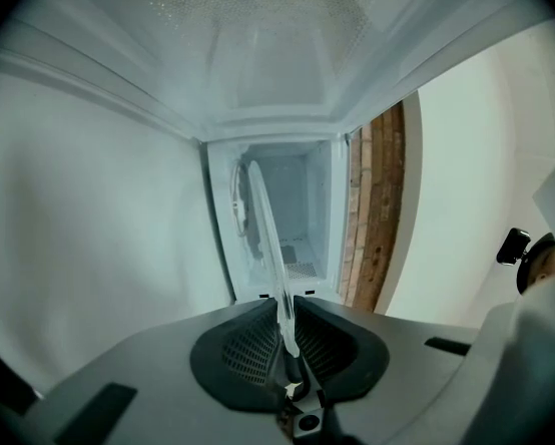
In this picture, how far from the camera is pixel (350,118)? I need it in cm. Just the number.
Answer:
16.6
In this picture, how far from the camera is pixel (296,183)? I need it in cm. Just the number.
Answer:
46.5
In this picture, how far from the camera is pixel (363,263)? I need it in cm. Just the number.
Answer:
68.9
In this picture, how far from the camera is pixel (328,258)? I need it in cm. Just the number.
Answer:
28.4
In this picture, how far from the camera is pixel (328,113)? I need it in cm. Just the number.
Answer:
16.8
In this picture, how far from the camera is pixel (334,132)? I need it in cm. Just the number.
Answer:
21.0
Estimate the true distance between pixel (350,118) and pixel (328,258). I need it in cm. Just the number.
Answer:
23.9
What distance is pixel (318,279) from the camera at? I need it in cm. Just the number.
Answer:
30.2
